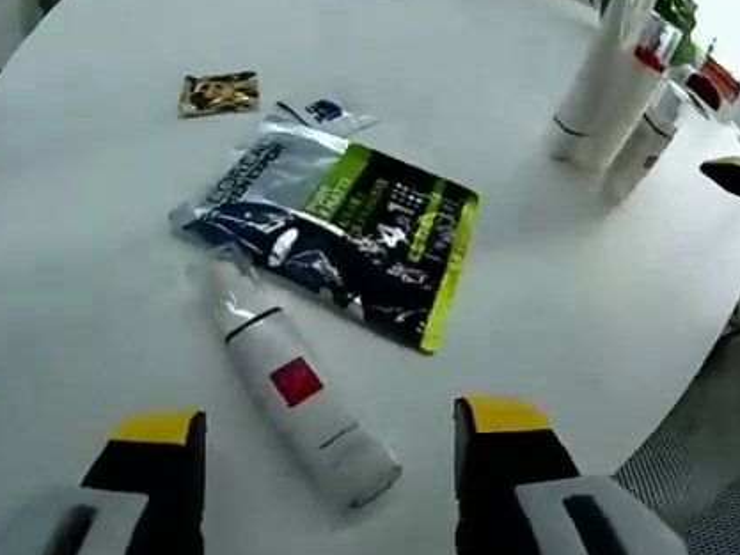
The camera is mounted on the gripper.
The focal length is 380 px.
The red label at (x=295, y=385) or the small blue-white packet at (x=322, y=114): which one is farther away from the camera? The small blue-white packet.
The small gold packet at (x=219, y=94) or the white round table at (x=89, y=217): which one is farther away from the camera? The small gold packet.
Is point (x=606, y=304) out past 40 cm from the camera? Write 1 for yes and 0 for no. 0
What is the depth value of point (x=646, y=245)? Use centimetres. 27.2 cm.
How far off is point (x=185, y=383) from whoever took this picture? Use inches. Maybe 6.0 in.
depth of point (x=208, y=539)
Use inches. Approximately 4.7 in.
